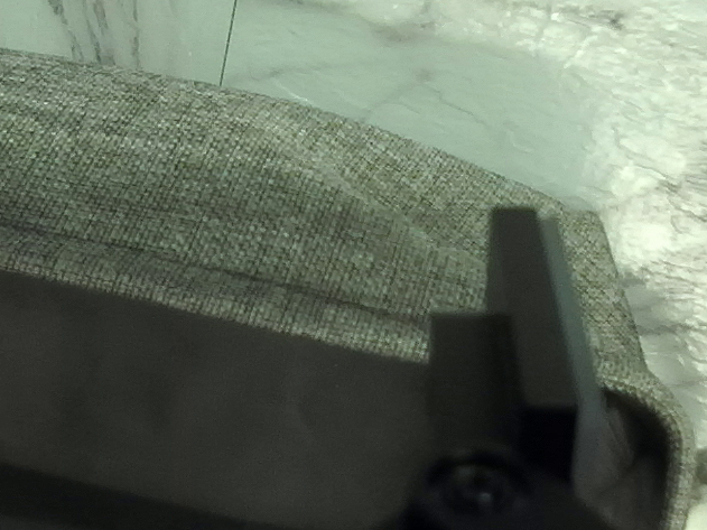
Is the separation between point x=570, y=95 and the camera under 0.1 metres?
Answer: No.
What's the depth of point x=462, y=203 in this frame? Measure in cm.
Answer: 35.3
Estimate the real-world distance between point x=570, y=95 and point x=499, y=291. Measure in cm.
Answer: 25.8
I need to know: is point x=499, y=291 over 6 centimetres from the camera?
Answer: Yes.
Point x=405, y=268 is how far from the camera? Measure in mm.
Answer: 307
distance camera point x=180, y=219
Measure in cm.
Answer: 30.0
